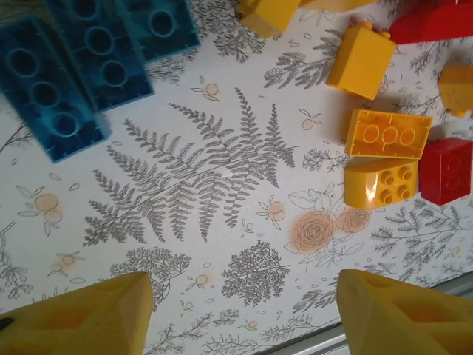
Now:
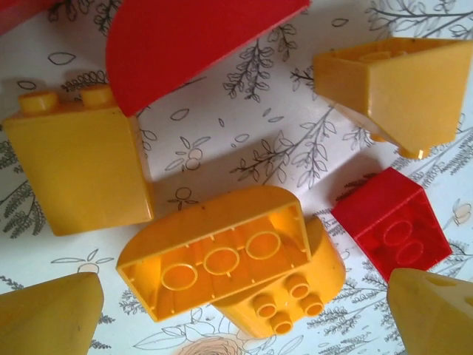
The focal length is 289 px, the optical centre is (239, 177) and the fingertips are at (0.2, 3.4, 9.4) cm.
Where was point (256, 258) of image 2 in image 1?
[401, 143]
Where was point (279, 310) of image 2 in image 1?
[390, 187]
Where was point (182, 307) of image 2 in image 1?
[363, 152]
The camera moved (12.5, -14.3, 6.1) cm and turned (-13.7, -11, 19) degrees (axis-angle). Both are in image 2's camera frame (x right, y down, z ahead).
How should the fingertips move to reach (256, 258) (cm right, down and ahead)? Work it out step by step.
Same point in image 1: (401, 143)
Lens distortion: small
Corrected for the turn = (401, 143) rotated by (13.7, 11, -19) degrees = (464, -16)
Parallax in y = -16 − 258 = -274 px
Pixels from centre = -16 − 177 = -193 px
Depth = (focal length × move down − pixels from centre × move ahead) ÷ parallax = (289 × (-14.3) − (-193) × 6.1) ÷ (-274) = (-4132.7 − (-1177.3)) ÷ (-274) = -2955.4 ÷ (-274) = 10.8 cm
Right of the camera = (x − centre x) × depth ÷ focal length = (256 − 239) × 10.8 ÷ 289 = 0.6 cm
Down from the camera = (y − centre y) × depth ÷ focal length = (258 − 177) × 10.8 ÷ 289 = 3.0 cm
Offset = (right, down, depth) − fingertips = (0.6, 3.0, 10.8) − (0.2, 3.4, 9.4) = (0.4, -0.4, 1.4) cm
Between the fingers? maybe
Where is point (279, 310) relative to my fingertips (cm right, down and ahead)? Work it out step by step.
Same point in image 1: (390, 187)
Lens distortion: small
Corrected for the turn = (390, 187) rotated by (13.7, 11, -19) degrees = (459, 45)
Parallax in y = 45 − 310 = -265 px
Pixels from centre = 45 − 177 = -132 px
Depth = (focal length × move down − pixels from centre × move ahead) ÷ parallax = (289 × (-14.3) − (-132) × 6.1) ÷ (-265) = (-4132.7 − (-805.2)) ÷ (-265) = -3327.5 ÷ (-265) = 12.6 cm
Right of the camera = (x − centre x) × depth ÷ focal length = (279 − 239) × 12.6 ÷ 289 = 1.7 cm
Down from the camera = (y − centre y) × depth ÷ focal length = (310 − 177) × 12.6 ÷ 289 = 5.8 cm
Offset = (right, down, depth) − fingertips = (1.7, 5.8, 12.6) − (0.2, 3.4, 9.4) = (1.5, 2.4, 3.2) cm
Between the fingers? no
